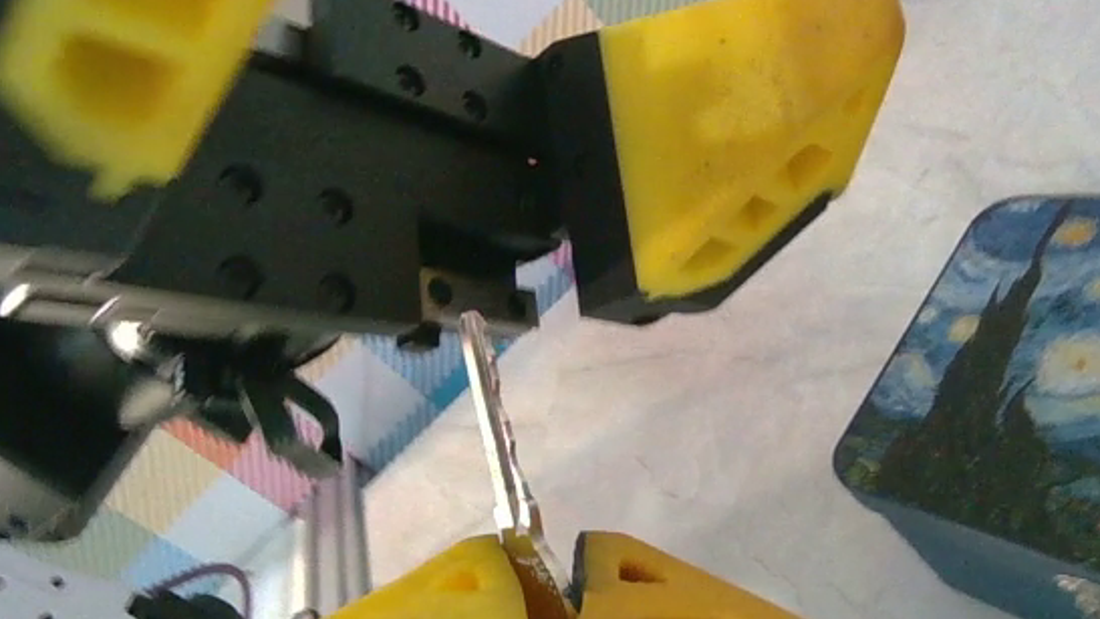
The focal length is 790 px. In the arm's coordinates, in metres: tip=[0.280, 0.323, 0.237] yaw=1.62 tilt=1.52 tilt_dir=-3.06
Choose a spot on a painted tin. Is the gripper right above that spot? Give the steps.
Painted tin: at (1022, 406)
Where the gripper would land: (551, 585)
Gap right in the image: about 0.066 m
Gap up in the image: about 0.122 m
Image right, in the arm's axes = (cos(yaw), sin(yaw)) = (cos(1.62), sin(1.62)) = (-0.049, 0.999)
Image up, in the arm's axes = (-sin(yaw), cos(yaw)) = (-0.999, -0.049)
Move = gap right * image right + gap up * image up = 0.066 * (-0.049, 0.999) + 0.122 * (-0.999, -0.049) = (-0.125, 0.060) m
New position = tip + move = (0.280, 0.323) + (-0.125, 0.060) = (0.155, 0.383) m
Length of the move = sqrt((-0.125)^2 + 0.060^2) = 0.139 m
Lined up (within 0.02 m)? 0.139 >= 0.02, so no
